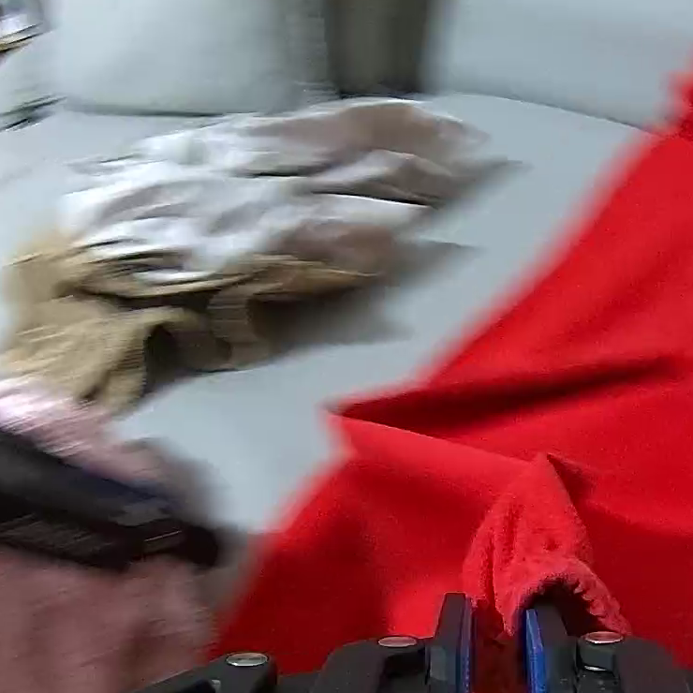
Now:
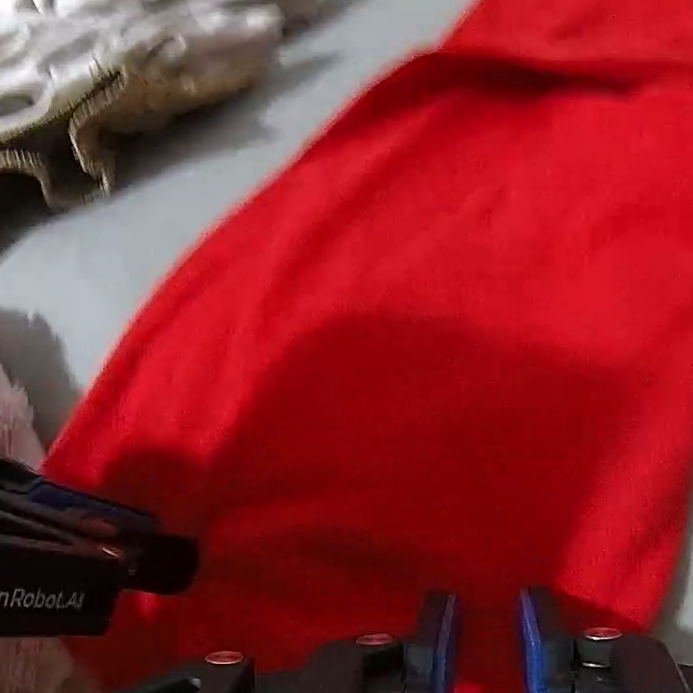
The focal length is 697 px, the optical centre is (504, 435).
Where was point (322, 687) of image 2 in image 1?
on the gripper
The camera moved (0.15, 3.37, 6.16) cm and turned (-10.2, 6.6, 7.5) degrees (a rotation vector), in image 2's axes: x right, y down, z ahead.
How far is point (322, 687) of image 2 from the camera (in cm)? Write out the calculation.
Match in image 1: it moves with the camera, so can't triangulate
Estimated depth: about 7.9 cm
